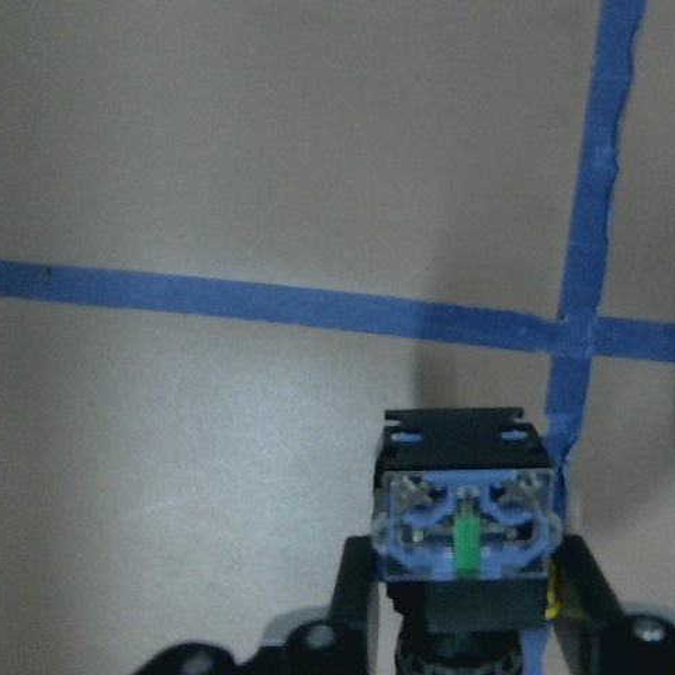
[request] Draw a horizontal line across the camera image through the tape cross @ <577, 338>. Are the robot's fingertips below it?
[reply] yes
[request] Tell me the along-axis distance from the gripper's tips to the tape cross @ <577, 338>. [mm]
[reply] 6 millimeters
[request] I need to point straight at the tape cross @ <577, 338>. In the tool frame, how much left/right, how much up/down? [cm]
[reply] right 2.8 centimeters; up 5.8 centimeters
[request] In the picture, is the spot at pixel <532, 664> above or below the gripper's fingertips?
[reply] below
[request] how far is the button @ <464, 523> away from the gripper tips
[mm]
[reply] 32 millimeters
